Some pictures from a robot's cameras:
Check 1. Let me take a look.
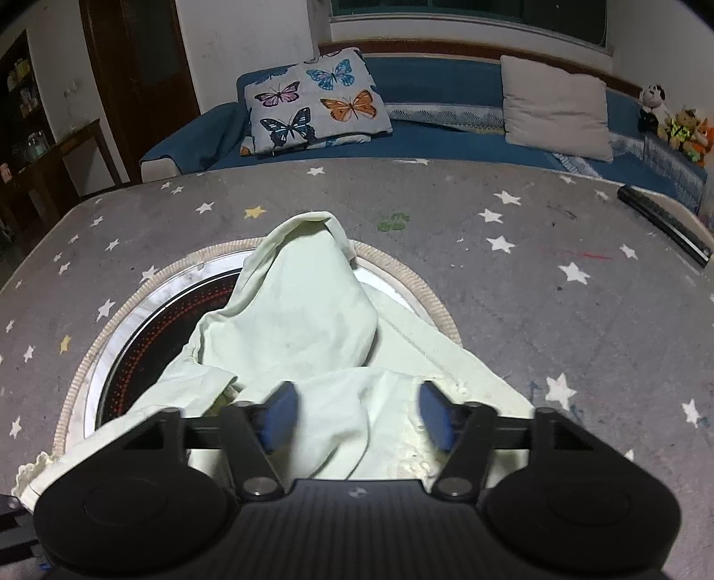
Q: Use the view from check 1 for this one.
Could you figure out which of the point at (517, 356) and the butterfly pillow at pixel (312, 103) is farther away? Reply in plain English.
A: The butterfly pillow at pixel (312, 103), it's more distant.
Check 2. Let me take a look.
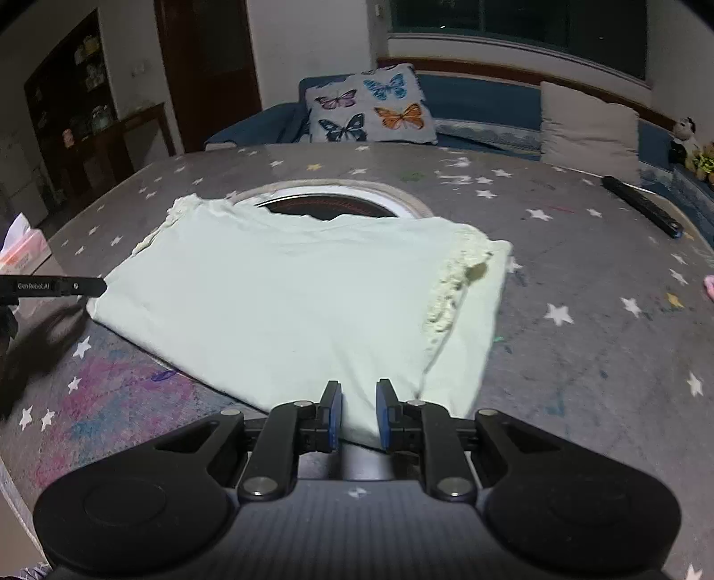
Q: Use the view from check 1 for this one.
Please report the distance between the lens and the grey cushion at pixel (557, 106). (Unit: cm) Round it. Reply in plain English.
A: 113 centimetres from the camera.
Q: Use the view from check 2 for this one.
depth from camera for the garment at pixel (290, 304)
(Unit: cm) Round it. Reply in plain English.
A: Approximately 23 centimetres.
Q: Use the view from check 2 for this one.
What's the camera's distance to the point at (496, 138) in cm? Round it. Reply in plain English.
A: Approximately 149 centimetres.
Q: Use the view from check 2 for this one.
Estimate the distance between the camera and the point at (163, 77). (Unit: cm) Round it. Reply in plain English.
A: It's 182 centimetres away.
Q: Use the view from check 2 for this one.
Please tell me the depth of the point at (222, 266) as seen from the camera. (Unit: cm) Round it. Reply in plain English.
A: That's 27 centimetres.
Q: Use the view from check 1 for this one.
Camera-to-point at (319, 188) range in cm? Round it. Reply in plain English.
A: 36 centimetres.
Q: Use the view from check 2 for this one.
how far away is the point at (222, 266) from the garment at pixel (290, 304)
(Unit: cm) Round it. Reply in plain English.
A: Somewhere around 9 centimetres.
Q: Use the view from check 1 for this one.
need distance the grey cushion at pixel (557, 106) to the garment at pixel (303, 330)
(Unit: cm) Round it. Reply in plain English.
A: approx 165 centimetres
